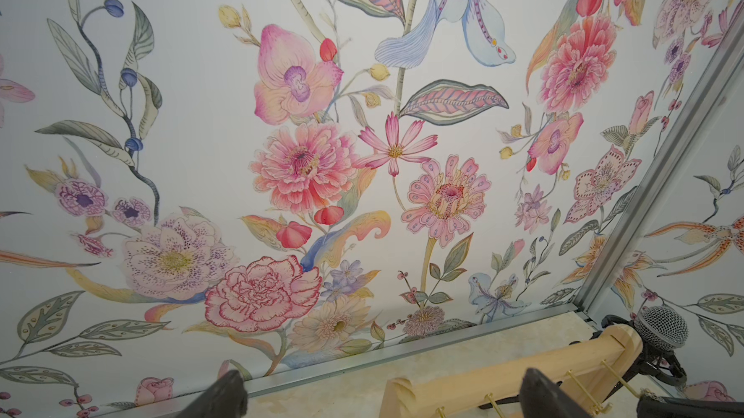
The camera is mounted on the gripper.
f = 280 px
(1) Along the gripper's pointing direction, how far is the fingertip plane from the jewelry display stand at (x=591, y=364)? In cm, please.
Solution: 10.1 cm
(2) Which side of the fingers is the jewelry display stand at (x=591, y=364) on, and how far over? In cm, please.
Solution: 17.5 cm to the right
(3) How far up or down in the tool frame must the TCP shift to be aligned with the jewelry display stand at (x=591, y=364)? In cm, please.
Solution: 11.8 cm down
